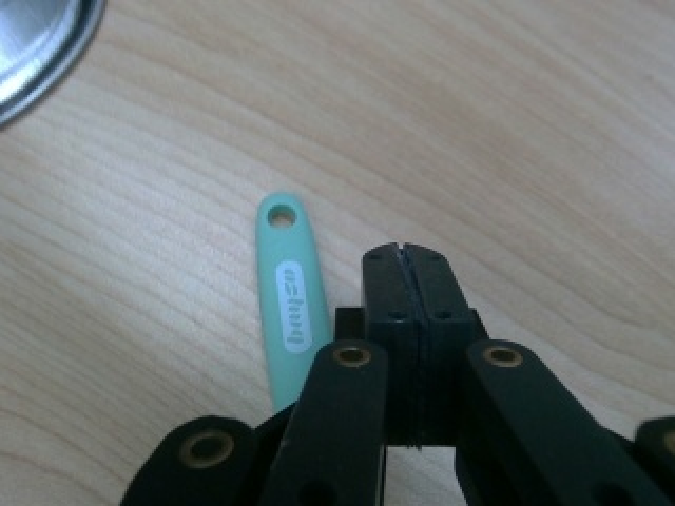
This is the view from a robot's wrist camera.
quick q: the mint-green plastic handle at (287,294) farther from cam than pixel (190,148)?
No

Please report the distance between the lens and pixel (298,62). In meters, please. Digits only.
0.158

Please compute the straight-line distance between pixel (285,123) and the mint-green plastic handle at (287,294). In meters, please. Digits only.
0.059

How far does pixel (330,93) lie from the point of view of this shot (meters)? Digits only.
0.155

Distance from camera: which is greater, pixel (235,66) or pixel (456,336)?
pixel (235,66)

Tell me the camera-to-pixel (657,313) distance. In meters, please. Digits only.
0.136

